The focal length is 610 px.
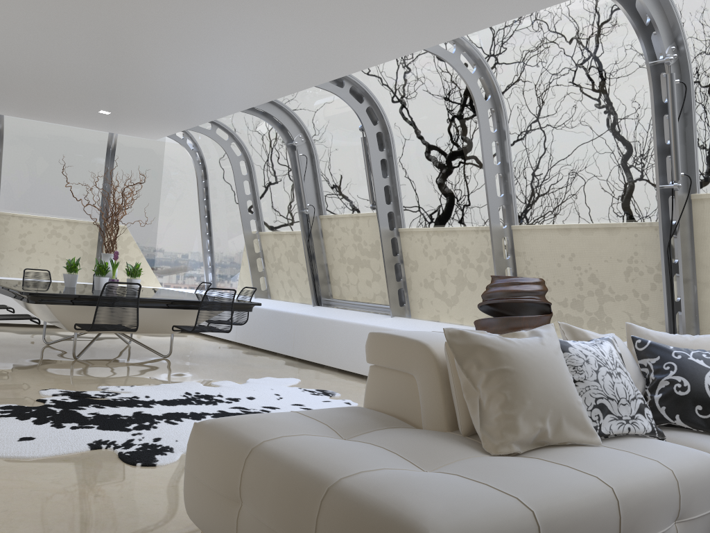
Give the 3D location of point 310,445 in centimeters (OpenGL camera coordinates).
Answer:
(-16, -64, -219)

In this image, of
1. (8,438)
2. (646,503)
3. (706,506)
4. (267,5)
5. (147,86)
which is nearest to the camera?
(646,503)

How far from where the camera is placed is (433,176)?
6.50 metres

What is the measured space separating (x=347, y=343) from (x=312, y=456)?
5103 millimetres

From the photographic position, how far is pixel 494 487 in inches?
75.0

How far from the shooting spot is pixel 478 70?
5479 mm

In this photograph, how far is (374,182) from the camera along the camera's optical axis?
6.77 m

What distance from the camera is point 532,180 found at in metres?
5.58

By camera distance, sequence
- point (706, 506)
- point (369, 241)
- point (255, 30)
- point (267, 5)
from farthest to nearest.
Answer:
point (369, 241) → point (255, 30) → point (267, 5) → point (706, 506)

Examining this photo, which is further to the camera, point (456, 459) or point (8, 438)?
point (8, 438)

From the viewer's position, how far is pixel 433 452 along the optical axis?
7.47 ft

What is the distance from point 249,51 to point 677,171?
11.2 ft

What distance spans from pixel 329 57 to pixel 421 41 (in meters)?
0.86

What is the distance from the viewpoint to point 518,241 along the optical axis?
5757 millimetres

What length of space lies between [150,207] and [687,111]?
27.0 ft

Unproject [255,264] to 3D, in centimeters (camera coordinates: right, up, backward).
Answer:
(-152, 3, -937)

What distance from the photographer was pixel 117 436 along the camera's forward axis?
12.5 feet

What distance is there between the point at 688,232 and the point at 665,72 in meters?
1.18

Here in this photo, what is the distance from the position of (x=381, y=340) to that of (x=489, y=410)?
0.72 m

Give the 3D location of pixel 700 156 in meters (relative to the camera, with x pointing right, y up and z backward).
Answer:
(2.51, 0.80, -4.46)

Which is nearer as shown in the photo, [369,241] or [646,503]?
[646,503]

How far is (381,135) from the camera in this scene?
6909mm

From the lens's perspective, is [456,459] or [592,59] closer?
[456,459]
